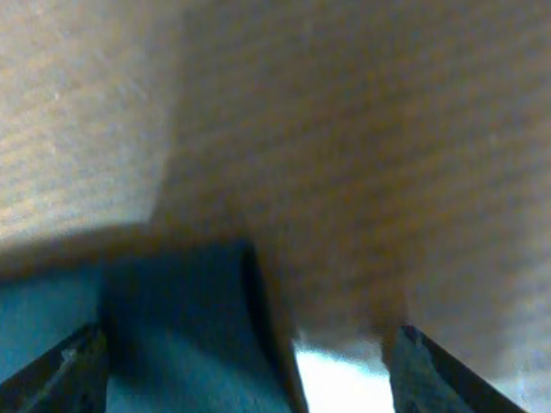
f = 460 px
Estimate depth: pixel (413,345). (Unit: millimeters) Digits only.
86
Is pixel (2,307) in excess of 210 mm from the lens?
Nope
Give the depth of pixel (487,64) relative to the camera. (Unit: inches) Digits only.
3.3
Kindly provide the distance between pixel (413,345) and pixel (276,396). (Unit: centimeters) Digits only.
3.5
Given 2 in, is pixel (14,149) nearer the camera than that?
Nope
